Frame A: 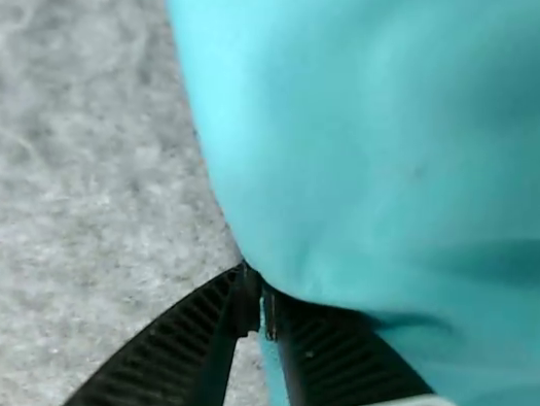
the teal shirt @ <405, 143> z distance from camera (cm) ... 8.8
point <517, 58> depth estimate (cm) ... 7.7
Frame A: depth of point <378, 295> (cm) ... 10.7
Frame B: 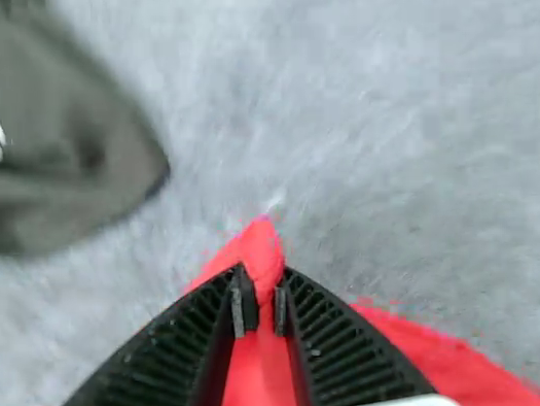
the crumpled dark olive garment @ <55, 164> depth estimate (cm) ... 22.0
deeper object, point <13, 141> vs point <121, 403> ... point <13, 141>
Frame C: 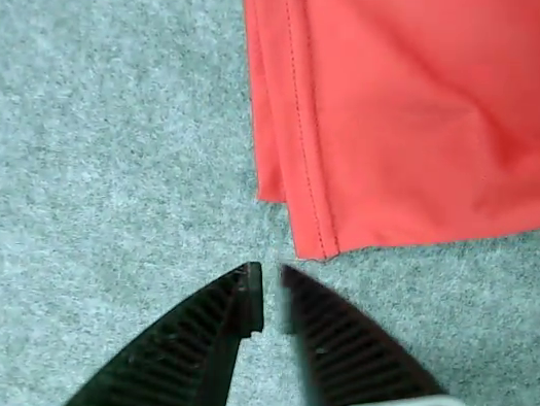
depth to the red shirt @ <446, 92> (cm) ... 18.8
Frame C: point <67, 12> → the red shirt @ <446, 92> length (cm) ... 15.6
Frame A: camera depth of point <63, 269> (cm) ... 12.3
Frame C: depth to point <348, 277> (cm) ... 21.5
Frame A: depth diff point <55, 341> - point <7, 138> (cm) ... 4.0
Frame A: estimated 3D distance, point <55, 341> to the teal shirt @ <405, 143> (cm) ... 11.6
